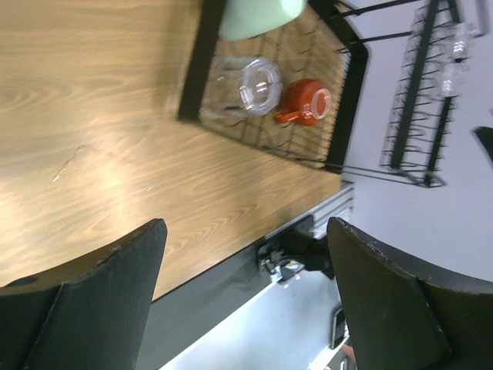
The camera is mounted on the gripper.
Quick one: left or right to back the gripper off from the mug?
Left
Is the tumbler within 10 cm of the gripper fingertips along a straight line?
No
